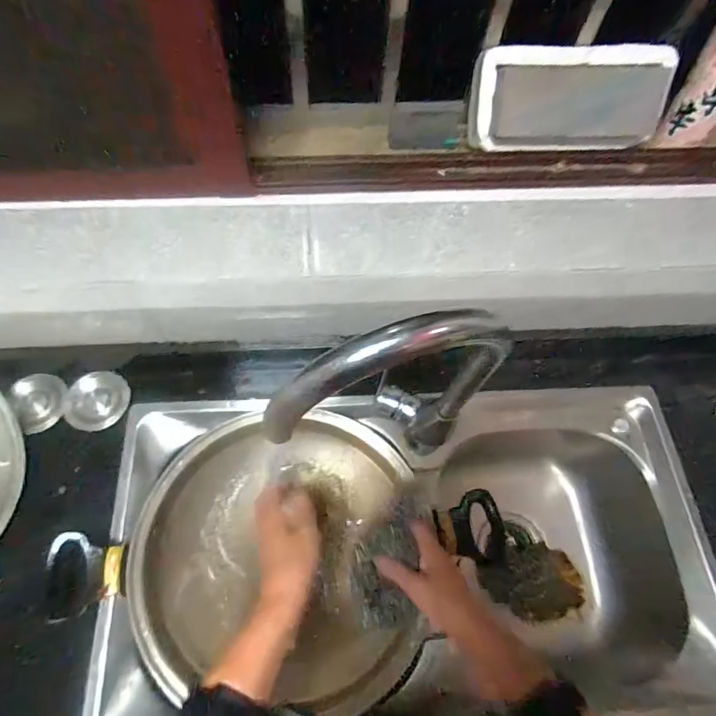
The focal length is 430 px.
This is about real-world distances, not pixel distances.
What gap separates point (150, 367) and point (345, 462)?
306 mm

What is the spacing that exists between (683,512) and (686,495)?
24mm

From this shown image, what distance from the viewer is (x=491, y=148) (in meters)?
0.56

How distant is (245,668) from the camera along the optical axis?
1.022ft

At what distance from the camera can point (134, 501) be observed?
20.74 inches

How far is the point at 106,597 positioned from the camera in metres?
0.46

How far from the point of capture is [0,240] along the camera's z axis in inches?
18.09

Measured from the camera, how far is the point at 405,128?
601 mm

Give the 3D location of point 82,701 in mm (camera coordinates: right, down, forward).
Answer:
(-297, 371, 430)

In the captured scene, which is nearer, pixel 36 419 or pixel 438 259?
pixel 438 259

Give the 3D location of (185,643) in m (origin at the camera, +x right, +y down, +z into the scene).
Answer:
(-0.208, 0.344, 0.488)

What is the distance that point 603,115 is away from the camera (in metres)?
0.56

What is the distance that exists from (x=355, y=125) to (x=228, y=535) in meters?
0.59

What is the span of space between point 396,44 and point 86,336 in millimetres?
542

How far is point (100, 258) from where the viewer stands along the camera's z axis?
1.552ft

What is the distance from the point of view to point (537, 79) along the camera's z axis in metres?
0.53

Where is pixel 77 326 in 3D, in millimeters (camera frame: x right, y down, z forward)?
(-380, -41, 570)

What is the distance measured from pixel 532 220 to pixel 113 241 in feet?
1.55

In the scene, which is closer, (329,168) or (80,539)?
(80,539)

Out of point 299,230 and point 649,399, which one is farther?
point 649,399

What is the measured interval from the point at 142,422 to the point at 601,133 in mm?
697
